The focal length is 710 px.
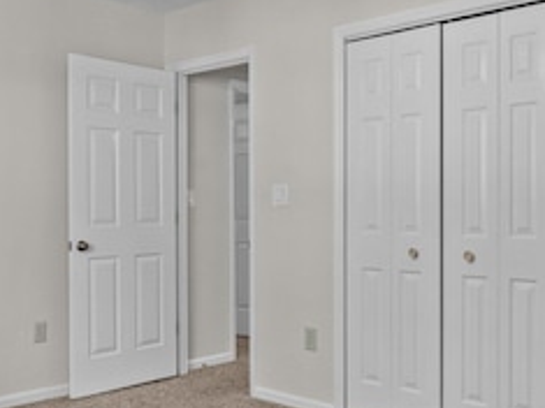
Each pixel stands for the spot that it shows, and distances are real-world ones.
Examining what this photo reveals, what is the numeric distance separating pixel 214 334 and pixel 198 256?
59 cm

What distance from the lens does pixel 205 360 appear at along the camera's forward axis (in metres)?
5.13

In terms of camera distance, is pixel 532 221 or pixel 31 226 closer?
pixel 532 221

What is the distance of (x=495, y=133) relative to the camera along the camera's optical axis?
3.20 metres

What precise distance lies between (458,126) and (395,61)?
1.73ft

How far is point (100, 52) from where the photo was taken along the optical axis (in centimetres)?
469

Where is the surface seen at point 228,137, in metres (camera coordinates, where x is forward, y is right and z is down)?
(5.32, -0.30, -0.48)

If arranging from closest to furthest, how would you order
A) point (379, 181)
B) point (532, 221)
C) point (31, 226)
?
1. point (532, 221)
2. point (379, 181)
3. point (31, 226)

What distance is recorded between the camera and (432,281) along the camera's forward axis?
3.46 m

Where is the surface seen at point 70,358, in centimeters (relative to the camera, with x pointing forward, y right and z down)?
(439, -118, 92)

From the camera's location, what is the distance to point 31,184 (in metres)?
4.38

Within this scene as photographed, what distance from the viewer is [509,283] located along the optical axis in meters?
3.16

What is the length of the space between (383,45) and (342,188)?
79cm

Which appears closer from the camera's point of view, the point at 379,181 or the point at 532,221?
the point at 532,221

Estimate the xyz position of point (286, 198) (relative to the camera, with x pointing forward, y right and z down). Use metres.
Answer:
(4.16, 0.10, -0.03)

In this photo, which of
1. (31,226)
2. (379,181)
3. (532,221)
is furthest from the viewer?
(31,226)

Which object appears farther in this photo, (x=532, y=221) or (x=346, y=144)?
(x=346, y=144)

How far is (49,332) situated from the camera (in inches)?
175

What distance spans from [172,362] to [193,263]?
2.28 feet

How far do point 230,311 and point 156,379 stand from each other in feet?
2.61

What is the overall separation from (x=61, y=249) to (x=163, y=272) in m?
0.67

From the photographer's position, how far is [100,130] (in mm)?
4542

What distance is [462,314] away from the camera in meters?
3.34
